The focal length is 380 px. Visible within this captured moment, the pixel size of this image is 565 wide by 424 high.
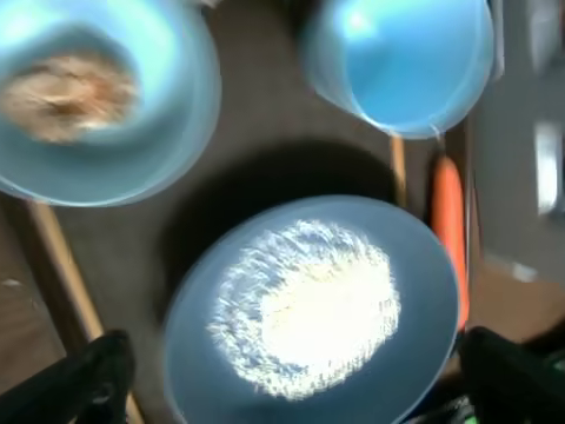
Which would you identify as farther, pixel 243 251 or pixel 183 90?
pixel 243 251

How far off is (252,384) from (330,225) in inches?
5.49

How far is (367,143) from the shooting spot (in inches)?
10.31

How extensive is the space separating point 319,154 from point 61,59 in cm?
15.4

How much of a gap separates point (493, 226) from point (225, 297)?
0.215 metres

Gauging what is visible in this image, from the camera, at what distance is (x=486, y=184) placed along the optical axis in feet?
0.933

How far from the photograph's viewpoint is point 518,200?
0.259m

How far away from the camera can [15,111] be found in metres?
0.187

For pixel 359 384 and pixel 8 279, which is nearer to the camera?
pixel 8 279

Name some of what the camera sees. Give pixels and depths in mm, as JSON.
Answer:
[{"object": "small bowl", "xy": [59, 130], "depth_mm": 196}]

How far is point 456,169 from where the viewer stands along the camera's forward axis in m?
0.278

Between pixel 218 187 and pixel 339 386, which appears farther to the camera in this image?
pixel 339 386

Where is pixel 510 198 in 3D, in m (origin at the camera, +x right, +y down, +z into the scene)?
(0.163, -0.010, 0.266)

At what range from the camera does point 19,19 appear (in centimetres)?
19.0

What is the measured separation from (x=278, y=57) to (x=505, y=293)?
0.288 metres

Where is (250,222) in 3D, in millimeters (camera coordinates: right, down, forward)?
(-21, 7, 253)

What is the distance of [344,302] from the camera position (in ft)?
0.978

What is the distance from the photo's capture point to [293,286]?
0.928ft
